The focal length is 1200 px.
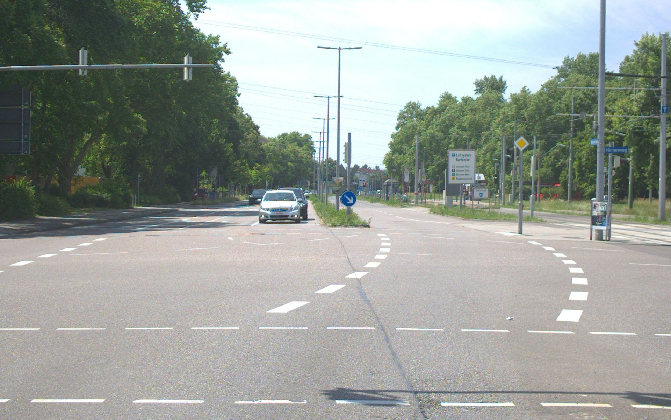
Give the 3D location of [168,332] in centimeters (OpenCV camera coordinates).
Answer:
(-169, 129, 1227)

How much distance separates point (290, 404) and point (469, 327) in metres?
5.09

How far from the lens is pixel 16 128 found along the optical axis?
4727 cm

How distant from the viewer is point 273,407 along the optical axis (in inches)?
323

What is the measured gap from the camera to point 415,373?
974cm

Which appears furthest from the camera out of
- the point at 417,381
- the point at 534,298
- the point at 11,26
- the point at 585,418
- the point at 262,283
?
the point at 11,26

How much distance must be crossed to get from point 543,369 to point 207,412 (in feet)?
11.4

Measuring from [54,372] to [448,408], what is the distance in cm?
337

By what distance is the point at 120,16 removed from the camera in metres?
49.2

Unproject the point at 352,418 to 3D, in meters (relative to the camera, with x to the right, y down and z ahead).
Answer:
(0.13, 1.37, 7.78)

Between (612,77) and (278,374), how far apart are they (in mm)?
30961

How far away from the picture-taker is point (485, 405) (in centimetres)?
851

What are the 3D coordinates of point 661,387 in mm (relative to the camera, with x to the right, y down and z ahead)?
(2592, 1423, 9448)

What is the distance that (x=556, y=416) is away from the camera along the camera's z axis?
8.03 meters

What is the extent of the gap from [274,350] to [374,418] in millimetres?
3326

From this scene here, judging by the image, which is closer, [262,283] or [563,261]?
[262,283]

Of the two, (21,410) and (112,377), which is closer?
(21,410)

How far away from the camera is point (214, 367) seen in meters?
9.92

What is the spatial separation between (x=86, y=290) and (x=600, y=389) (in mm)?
9771

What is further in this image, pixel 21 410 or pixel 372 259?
pixel 372 259

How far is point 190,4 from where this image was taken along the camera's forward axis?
79.8 m

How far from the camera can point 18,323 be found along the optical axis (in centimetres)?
1299

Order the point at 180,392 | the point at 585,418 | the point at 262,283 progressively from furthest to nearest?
the point at 262,283, the point at 180,392, the point at 585,418
